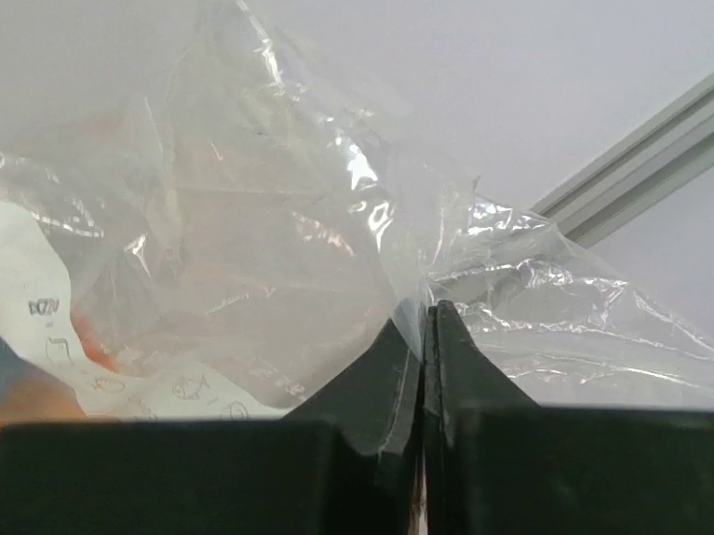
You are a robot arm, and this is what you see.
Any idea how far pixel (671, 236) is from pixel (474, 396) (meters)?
Best guess: 0.354 m.

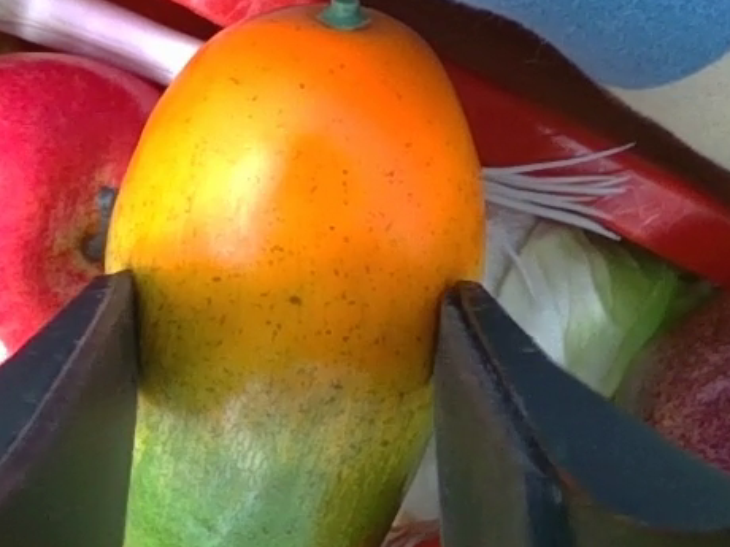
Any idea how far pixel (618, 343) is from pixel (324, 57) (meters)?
Best guess: 0.093 m.

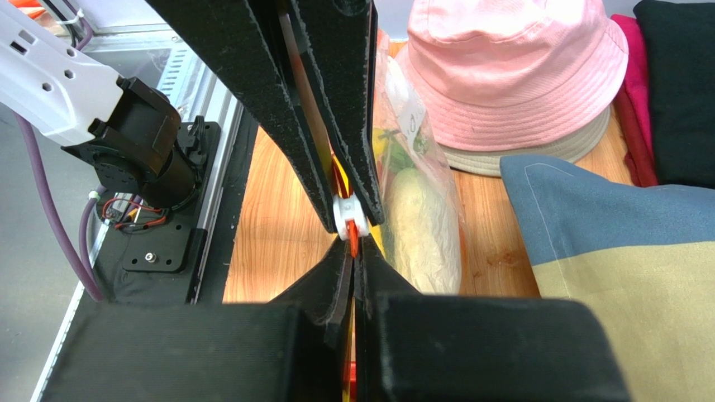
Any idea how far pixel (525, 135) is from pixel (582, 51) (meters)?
Best guess: 0.089 m.

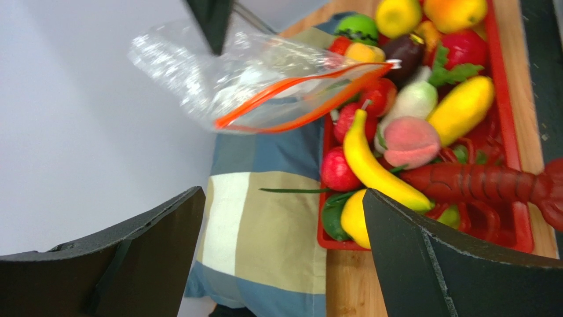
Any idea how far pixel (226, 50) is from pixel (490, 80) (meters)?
Best guess: 0.353 m.

